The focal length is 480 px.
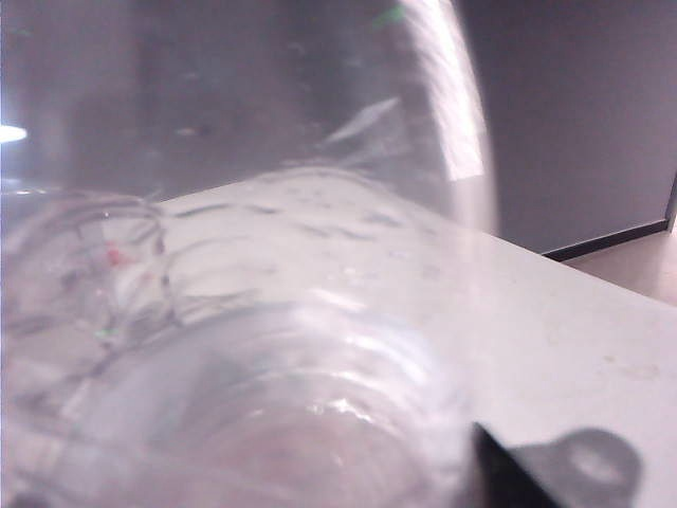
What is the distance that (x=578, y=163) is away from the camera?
167.5cm

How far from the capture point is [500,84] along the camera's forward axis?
1399 mm

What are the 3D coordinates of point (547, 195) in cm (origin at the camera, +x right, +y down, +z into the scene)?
(70.7, -19.9, 168.2)

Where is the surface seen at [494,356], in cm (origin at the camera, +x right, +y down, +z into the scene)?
(8.9, 6.2, 28.7)

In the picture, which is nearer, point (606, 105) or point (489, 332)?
point (489, 332)

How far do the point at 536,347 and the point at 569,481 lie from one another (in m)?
0.092

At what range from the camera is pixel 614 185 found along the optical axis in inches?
70.95

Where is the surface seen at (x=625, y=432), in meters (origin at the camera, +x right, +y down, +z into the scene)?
(0.136, 0.087, 0.233)

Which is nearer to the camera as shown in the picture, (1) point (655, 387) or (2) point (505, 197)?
(1) point (655, 387)

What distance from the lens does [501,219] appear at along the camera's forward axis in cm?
164.8

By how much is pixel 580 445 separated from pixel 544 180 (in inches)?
61.58

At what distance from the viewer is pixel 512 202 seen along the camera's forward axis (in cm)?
163.0

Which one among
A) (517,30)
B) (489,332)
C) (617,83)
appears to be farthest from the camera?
(617,83)

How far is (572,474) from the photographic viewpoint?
0.704ft

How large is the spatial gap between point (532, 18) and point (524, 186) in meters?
0.516

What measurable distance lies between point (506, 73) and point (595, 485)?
4.528ft

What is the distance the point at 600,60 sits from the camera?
1.519 m

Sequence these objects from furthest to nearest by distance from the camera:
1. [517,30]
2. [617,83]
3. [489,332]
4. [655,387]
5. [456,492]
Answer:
[617,83]
[517,30]
[489,332]
[655,387]
[456,492]

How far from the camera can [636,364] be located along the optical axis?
275 millimetres

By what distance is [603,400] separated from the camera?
252 mm

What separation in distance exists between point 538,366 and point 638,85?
1732 millimetres

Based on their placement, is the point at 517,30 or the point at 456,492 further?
the point at 517,30

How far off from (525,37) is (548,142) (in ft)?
1.180
